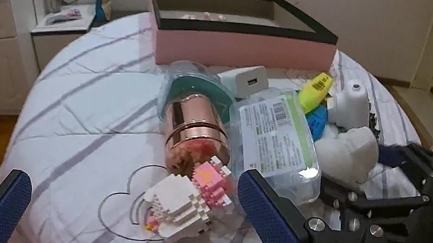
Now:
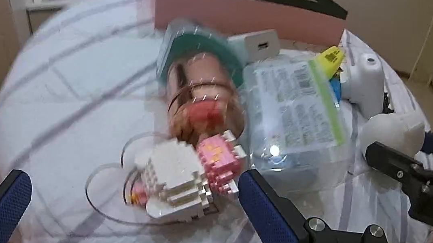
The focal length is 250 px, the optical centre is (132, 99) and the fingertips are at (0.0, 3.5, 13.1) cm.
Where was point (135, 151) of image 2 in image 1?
[139, 180]
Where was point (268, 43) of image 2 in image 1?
[257, 79]
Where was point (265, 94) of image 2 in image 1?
[247, 128]
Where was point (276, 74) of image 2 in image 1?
[257, 109]
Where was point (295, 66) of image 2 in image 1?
[274, 100]
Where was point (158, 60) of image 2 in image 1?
[159, 97]
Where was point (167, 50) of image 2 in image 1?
[166, 91]
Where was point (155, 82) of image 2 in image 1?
[156, 118]
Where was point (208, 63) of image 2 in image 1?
[201, 102]
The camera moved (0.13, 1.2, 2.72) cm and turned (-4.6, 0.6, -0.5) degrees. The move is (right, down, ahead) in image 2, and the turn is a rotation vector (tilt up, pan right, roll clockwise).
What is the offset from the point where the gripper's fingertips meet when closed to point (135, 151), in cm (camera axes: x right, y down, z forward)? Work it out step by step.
Match in image 1: (139, 180)
Lens distortion: small
With the camera's turn undone = (139, 180) rotated by (4.6, -0.6, 0.5) degrees = (136, 158)
Shift in y = 158 − 151 = 7 px, too small to triangulate
Depth ≈ 14.3 cm
Right of the camera = (x − centre x) × depth ÷ focal length = (135 − 132) × 14.3 ÷ 250 = 0.2 cm
Down from the camera = (y − centre y) × depth ÷ focal length = (151 − 99) × 14.3 ÷ 250 = 3.0 cm
Offset = (right, down, depth) − fingertips = (0.2, 3.0, 14.3) − (0.0, 3.5, 13.1) = (0.2, -0.5, 1.2) cm
Is that point where the fingertips would close? maybe
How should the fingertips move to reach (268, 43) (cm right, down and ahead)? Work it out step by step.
Match in image 1: (257, 79)
Lens distortion: too large to triangulate
Depth ≈ 18.4 cm
Right of the camera ≈ 11.4 cm
Down from the camera ≈ -4.7 cm
Offset = (right, down, depth) − fingertips = (11.4, -4.7, 18.4) − (0.0, 3.5, 13.1) = (11.4, -8.2, 5.3) cm
Is that point where the fingertips would close? no
